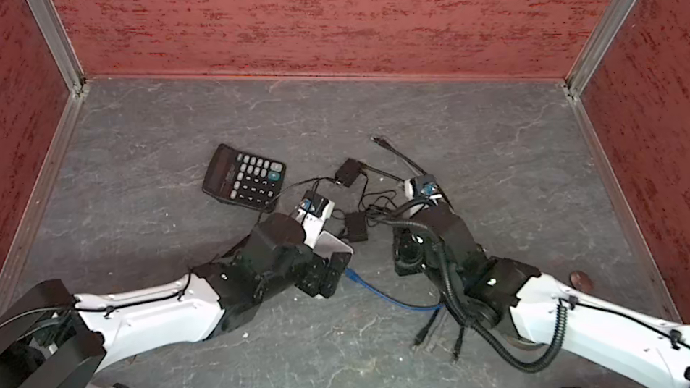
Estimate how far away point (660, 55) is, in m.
1.004
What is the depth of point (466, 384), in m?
0.821
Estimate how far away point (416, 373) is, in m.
0.829
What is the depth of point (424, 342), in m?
0.858
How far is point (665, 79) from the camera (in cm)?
98.9
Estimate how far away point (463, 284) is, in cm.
64.4
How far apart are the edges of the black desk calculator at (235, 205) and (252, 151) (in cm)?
11.7
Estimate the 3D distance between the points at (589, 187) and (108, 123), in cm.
102.3
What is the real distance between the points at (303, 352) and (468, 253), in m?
0.352
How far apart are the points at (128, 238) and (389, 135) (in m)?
0.568
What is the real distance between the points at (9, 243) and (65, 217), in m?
0.125
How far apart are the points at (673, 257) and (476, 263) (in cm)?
55.3
